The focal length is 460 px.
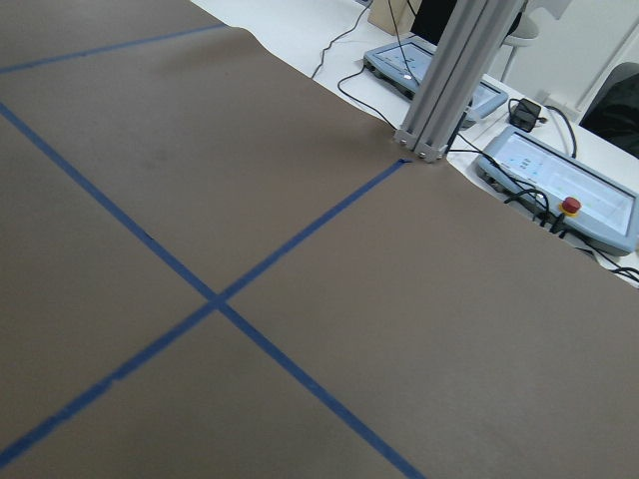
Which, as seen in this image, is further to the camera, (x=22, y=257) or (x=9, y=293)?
(x=22, y=257)

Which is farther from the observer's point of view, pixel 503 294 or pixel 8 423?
pixel 503 294

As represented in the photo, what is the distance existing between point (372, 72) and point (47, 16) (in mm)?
645

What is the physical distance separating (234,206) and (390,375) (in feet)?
0.763

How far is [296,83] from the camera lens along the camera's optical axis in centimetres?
70.0

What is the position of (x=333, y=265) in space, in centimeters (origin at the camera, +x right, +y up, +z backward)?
(1.3, -2.8, -46.6)

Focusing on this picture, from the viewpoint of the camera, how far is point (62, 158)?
1.537 feet

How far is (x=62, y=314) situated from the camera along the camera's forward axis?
14.01 inches

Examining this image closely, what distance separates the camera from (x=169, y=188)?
480 millimetres

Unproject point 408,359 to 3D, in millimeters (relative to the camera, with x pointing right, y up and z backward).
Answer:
(79, -109, -412)

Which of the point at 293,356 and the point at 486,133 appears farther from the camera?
the point at 486,133

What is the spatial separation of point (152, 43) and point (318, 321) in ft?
1.648

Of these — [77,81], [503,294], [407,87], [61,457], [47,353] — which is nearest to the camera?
[61,457]

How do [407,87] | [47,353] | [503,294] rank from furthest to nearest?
[407,87] > [503,294] > [47,353]

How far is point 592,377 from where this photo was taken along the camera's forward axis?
0.454m

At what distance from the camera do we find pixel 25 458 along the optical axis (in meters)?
0.286

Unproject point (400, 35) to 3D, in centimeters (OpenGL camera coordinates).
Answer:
(21.0, 53.1, -120.9)

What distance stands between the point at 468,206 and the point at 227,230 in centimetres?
31.8

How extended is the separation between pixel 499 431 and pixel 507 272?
19.8 cm

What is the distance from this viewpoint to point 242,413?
34.1cm

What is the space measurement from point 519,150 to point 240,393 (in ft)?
2.551

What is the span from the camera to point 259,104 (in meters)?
0.634

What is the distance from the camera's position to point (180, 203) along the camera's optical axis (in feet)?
1.540
